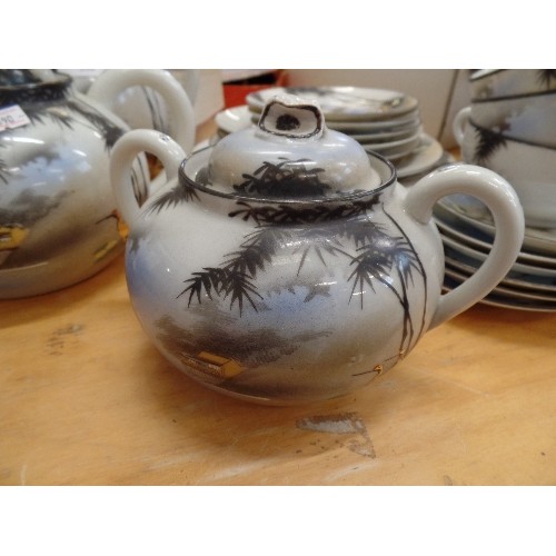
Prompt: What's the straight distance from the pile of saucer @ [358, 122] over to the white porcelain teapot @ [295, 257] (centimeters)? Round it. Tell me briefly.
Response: Just about 19 centimetres.

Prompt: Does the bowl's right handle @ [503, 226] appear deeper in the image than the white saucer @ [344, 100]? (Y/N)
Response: N

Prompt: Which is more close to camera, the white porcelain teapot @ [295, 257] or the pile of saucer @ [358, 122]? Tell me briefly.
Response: Going with the white porcelain teapot.

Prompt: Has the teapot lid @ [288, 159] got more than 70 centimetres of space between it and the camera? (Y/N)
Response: N

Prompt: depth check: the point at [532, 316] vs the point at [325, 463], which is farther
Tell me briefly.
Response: The point at [532, 316] is more distant.

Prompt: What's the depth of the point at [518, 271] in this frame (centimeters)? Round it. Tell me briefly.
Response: It's roughly 41 centimetres from the lens.

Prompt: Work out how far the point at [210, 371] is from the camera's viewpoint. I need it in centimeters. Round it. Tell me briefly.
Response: Roughly 32 centimetres.

